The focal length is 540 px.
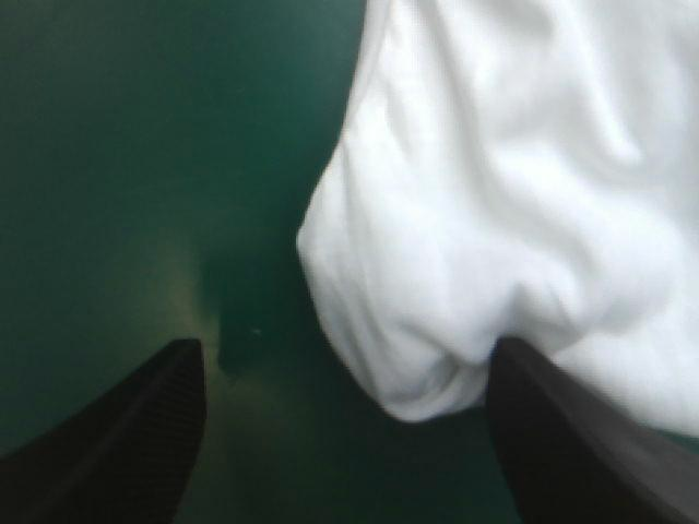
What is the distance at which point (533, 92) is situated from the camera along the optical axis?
111mm

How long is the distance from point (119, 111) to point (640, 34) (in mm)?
112

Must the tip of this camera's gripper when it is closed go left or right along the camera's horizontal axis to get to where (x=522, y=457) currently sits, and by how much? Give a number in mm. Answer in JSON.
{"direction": "right", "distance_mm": 31}

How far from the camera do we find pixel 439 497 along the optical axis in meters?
0.134

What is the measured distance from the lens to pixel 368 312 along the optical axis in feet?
0.379

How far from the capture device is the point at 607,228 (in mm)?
111

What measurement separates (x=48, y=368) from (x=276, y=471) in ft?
0.209

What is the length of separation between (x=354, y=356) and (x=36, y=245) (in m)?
0.082

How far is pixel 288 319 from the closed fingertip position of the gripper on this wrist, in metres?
0.022

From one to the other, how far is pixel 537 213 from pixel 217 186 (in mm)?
71

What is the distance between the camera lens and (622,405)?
11.9 cm

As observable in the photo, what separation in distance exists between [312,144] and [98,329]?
0.071m

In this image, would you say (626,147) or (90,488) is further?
(626,147)

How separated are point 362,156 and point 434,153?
1.5 cm

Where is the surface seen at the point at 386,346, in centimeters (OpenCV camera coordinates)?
(0.9, 2.4, 11.6)

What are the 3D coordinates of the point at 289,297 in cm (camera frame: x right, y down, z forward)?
(-1.3, 1.5, 13.0)

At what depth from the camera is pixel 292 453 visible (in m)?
0.137

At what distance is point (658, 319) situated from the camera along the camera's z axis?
0.384ft

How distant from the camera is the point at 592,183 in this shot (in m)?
0.112

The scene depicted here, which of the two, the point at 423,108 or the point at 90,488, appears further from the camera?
the point at 423,108

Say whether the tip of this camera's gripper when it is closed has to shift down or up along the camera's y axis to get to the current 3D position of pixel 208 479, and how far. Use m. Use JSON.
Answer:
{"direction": "down", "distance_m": 0.032}

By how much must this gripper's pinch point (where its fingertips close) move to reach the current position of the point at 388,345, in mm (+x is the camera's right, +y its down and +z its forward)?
(8, -8, -5)

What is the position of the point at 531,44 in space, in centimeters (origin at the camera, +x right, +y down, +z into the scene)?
(3.8, -3.9, 11.1)

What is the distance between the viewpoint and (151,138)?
4.98 inches
